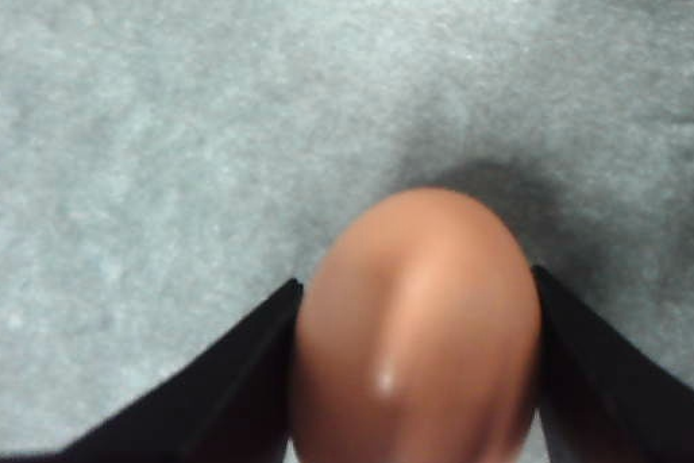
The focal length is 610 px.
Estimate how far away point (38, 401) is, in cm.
14.2
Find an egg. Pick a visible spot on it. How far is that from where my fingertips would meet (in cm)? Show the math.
Where the fingertips would meet: at (416, 292), depth ≈ 12.3 cm
Egg: at (415, 367), depth ≈ 8.4 cm
Forward = object depth - fingertip depth = 8.4 - 12.3 = -3.9 cm
Right of the fingertips ≈ -0.1 cm
Down from the fingertips ≈ 0.1 cm
Straight-line distance = √(forward² + right² + down²) = √((-3.9)² + (-0.1)² + 0.1²) = 3.9 cm
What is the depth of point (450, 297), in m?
0.09
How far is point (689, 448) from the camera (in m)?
0.07
